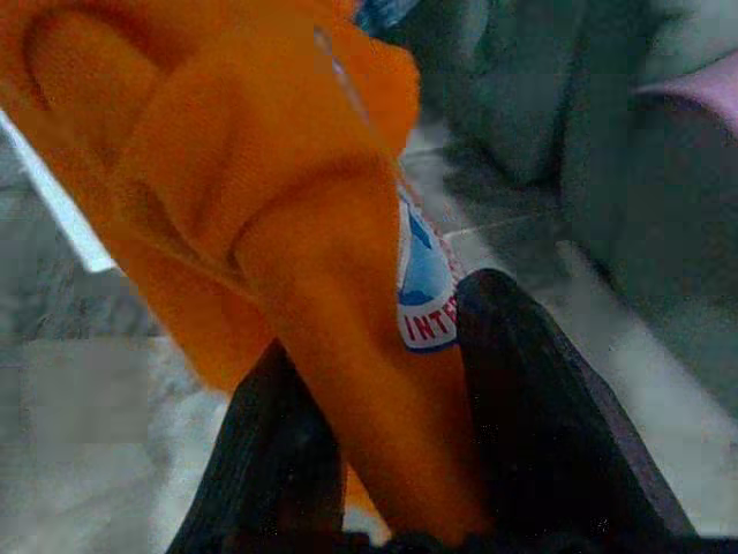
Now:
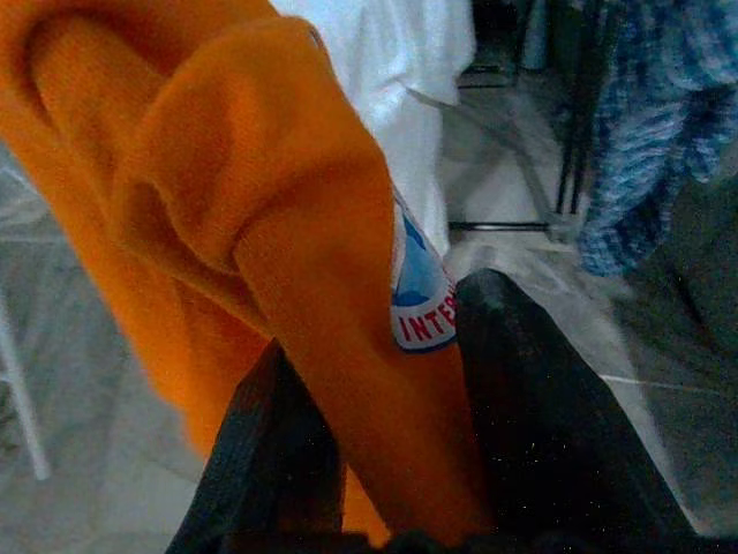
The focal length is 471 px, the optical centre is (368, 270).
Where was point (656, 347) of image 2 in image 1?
[491, 202]
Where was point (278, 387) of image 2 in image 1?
on the gripper
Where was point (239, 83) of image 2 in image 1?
moved
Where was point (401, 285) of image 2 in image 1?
moved
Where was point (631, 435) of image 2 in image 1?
on the gripper
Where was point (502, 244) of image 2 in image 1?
hidden
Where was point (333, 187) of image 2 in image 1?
moved
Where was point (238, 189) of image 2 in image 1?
moved
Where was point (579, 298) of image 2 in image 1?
[424, 186]
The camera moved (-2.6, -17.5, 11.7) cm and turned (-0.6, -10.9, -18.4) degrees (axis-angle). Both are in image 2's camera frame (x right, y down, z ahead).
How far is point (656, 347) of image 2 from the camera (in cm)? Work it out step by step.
Same point in image 1: (491, 202)
Lens distortion: small
Corrected for the turn = (491, 202) rotated by (0.6, 10.9, 18.4) degrees = (609, 252)
Parallax in y = 252 - 347 = -95 px
Pixels from centre = 252 - 270 = -18 px
Depth = (focal length × move down - pixels from centre × move ahead) / parallax = (471 × (-17.5) - (-18) × 11.7) / (-95) = (-8242.5 - (-210.6)) / (-95) = -8031.9 / (-95) = 84.5 cm
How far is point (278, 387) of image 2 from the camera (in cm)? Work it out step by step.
Same point in image 1: it moves with the camera, so can't triangulate
Depth by eye ≈ 6.4 cm
